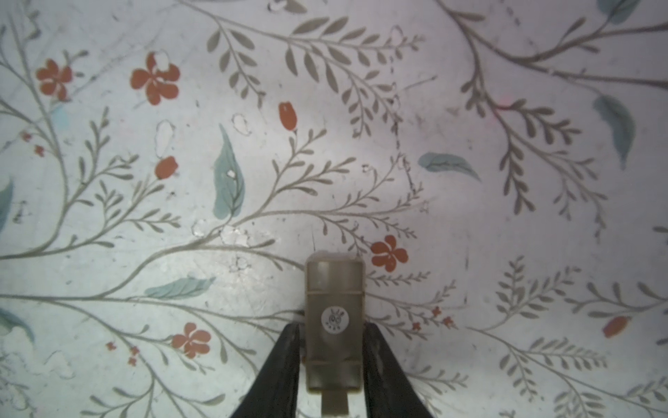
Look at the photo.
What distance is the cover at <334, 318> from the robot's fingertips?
12 mm

